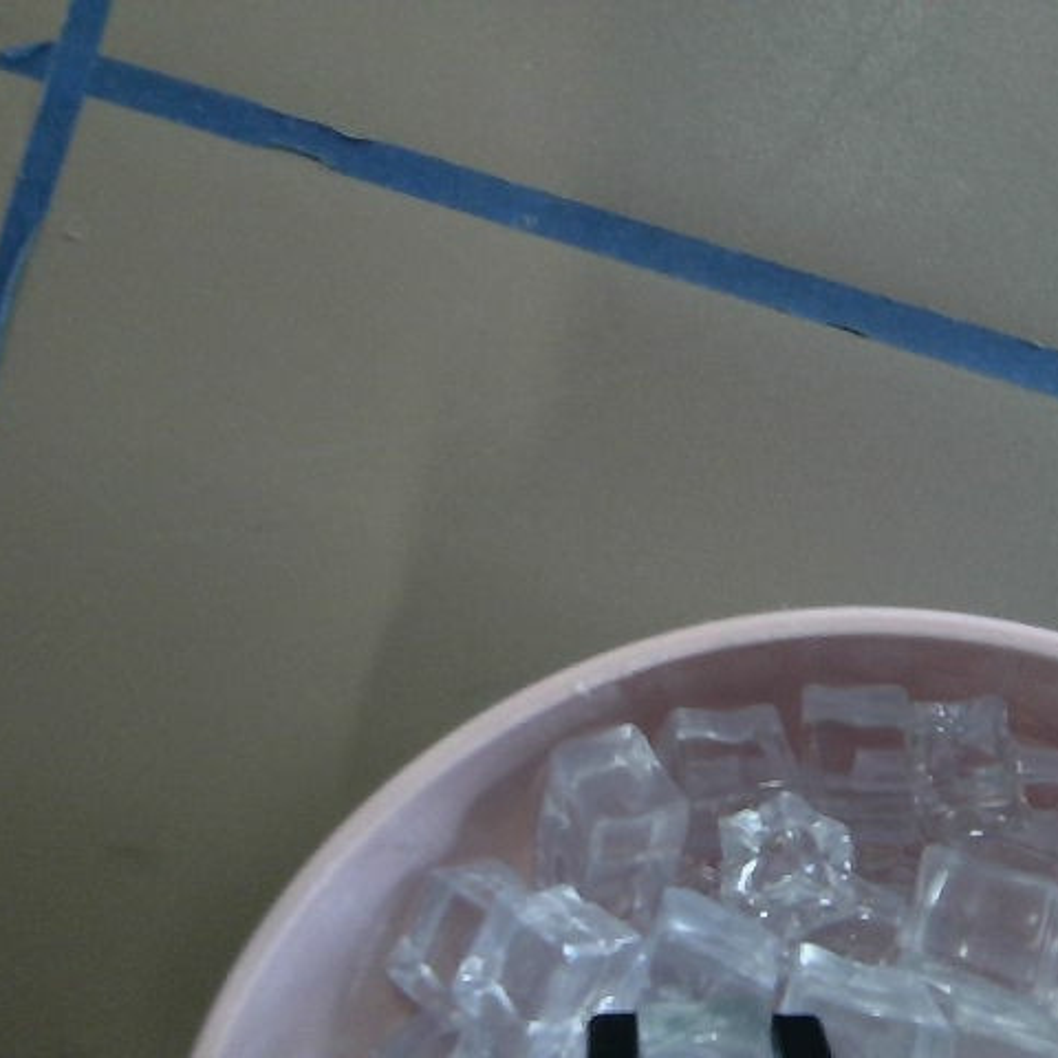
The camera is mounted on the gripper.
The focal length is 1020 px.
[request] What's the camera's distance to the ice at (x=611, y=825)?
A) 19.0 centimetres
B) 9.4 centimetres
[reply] A)
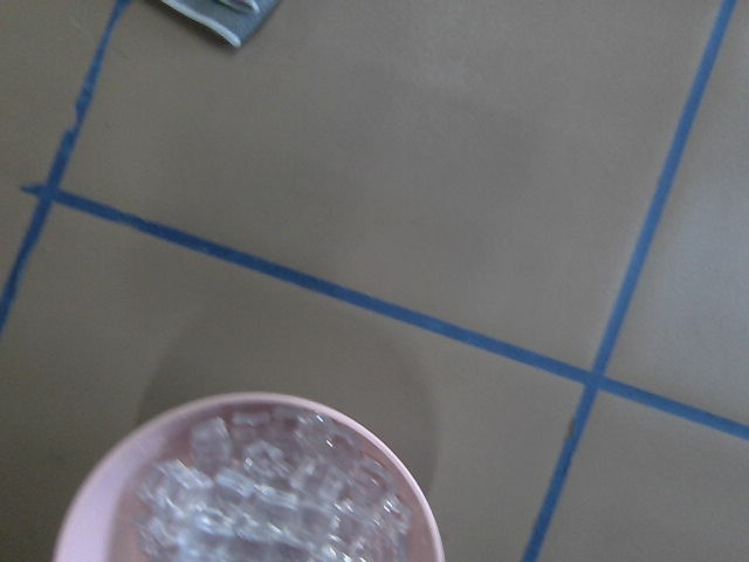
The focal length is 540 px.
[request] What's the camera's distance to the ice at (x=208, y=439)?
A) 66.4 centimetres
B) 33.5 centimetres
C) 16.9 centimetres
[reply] B)
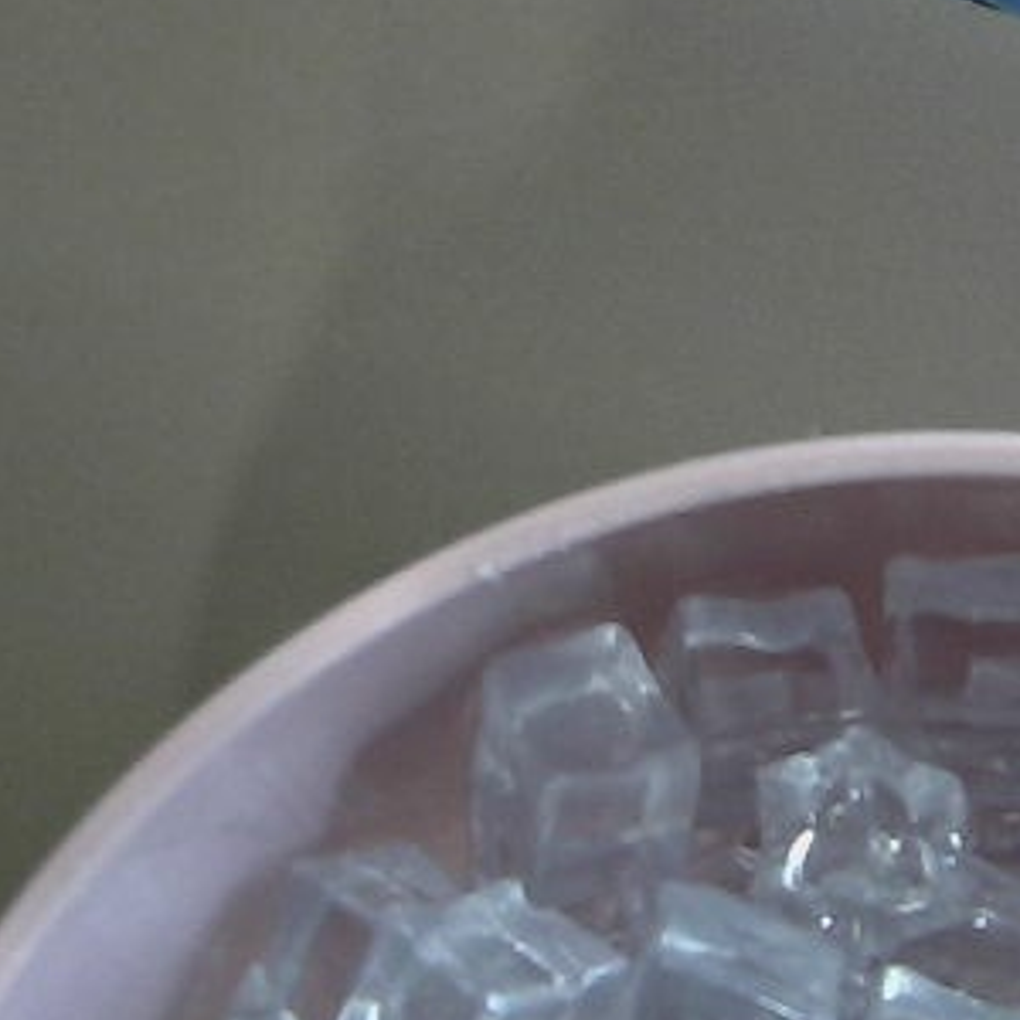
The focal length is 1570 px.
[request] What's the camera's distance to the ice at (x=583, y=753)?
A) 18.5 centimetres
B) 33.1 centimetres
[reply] A)
